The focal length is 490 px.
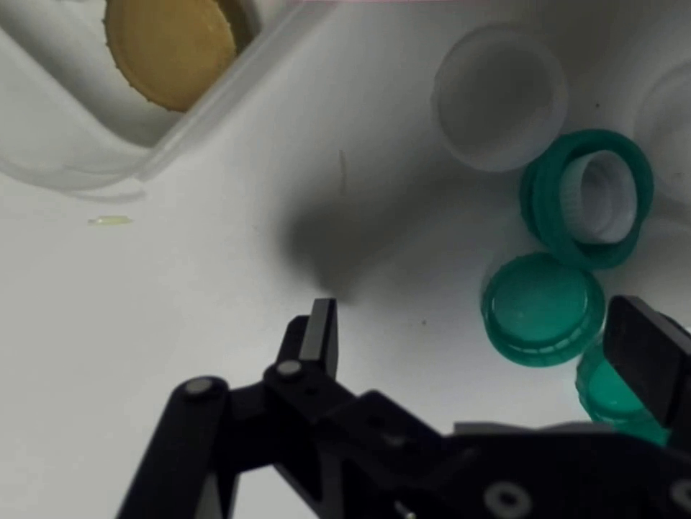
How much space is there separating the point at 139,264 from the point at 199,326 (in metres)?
0.029

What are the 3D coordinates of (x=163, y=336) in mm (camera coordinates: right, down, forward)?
(-65, 28, 183)

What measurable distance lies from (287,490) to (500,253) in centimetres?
12.6

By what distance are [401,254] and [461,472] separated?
0.330 ft

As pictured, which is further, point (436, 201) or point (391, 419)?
point (436, 201)

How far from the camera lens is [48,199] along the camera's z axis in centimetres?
17.1

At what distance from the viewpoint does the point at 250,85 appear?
0.153 m

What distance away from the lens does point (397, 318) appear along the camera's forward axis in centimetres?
17.6

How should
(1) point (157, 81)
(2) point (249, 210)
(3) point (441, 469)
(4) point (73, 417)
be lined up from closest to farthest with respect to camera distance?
(3) point (441, 469)
(1) point (157, 81)
(2) point (249, 210)
(4) point (73, 417)

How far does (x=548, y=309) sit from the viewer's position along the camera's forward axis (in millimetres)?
167

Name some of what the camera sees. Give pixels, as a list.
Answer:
- green ring-like cap [543, 217]

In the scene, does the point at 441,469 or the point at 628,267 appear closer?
the point at 441,469

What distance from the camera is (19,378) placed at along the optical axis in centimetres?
19.1

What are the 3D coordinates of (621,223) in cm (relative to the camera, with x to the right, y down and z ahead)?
(8.4, -1.1, 14.6)

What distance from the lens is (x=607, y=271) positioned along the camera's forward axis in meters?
0.160

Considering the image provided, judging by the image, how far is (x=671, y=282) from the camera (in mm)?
158

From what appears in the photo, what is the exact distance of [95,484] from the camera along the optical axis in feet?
0.667

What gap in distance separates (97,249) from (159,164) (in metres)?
0.039
